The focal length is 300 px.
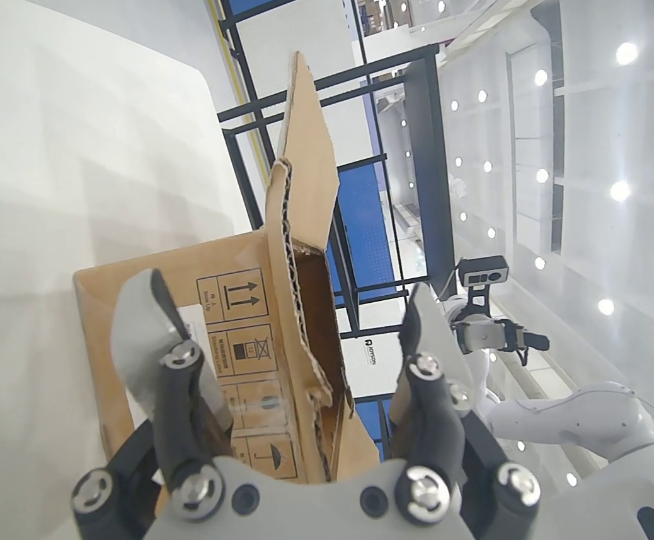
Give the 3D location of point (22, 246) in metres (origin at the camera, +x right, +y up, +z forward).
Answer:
(-0.202, 0.017, 0.181)

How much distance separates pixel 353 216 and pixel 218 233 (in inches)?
108.66

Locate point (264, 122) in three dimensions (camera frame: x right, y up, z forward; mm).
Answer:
(-242, 574, 1185)

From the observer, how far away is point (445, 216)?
2.976 ft

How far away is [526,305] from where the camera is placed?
5.337 m

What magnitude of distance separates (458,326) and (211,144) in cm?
50.4

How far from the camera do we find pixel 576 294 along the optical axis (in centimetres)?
461.4

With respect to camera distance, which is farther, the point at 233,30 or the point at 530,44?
the point at 530,44

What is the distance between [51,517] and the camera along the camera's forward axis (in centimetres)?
15.1

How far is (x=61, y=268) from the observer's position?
20.5 cm

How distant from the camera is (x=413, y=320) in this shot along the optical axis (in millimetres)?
117

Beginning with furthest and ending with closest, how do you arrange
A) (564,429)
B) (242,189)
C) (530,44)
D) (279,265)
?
(530,44), (242,189), (564,429), (279,265)

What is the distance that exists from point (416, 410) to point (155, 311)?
0.273 feet

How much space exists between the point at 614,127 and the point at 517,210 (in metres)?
1.742

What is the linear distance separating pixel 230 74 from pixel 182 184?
2.766 m

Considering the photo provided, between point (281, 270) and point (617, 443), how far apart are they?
65.9cm

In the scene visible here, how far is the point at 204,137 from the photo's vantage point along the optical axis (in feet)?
1.626

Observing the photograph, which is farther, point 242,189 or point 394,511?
point 242,189

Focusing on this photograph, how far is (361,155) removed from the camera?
9.753 ft

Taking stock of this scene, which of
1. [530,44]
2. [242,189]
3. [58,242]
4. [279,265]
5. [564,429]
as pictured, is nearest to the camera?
[279,265]

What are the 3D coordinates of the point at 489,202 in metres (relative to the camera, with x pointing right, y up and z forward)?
(2.921, 1.214, 5.557)

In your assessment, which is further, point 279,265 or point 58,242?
point 58,242

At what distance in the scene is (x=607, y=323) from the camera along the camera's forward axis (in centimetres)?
421.9
